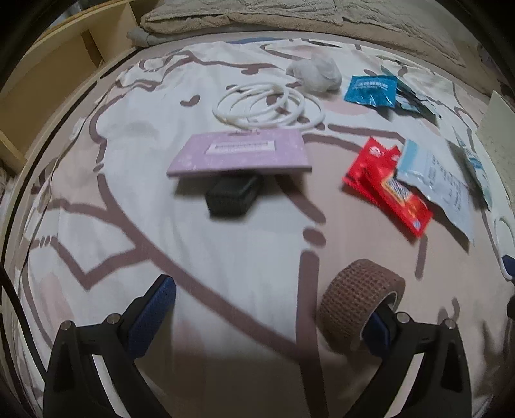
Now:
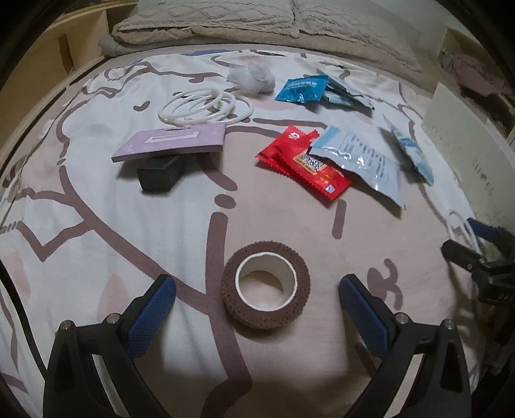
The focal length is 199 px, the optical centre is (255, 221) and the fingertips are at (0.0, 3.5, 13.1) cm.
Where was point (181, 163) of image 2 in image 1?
[259, 183]
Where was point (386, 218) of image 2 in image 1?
[460, 255]
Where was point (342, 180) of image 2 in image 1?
[426, 212]
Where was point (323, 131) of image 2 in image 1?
[401, 145]
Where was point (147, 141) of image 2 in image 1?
[210, 151]
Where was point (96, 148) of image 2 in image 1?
[141, 152]
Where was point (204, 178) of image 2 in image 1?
[287, 205]
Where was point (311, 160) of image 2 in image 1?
[398, 187]
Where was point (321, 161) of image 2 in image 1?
[408, 189]
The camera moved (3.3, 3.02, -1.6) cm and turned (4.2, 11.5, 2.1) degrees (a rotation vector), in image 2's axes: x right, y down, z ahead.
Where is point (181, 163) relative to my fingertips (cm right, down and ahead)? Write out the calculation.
Same point in image 1: (259, 183)
Lens distortion: too large to triangulate
Estimated depth ≈ 14.0 cm
Right of the camera ≈ -5.6 cm
Down from the camera ≈ -4.4 cm
From the fingertips = (right, down, depth) - fingertips = (-5.6, -4.4, 14.0) - (0.0, 3.5, 13.1) = (-5.6, -7.9, 0.9) cm
Would closing now pinch that exact spot? no
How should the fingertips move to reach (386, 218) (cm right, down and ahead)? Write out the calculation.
Same point in image 1: (460, 255)
Lens distortion: too large to triangulate
Estimated depth ≈ 13.6 cm
Right of the camera ≈ 10.7 cm
Down from the camera ≈ -0.2 cm
From the fingertips = (right, down, depth) - fingertips = (10.7, -0.2, 13.6) - (0.0, 3.5, 13.1) = (10.7, -3.7, 0.5) cm
Would closing now pinch that exact spot? no
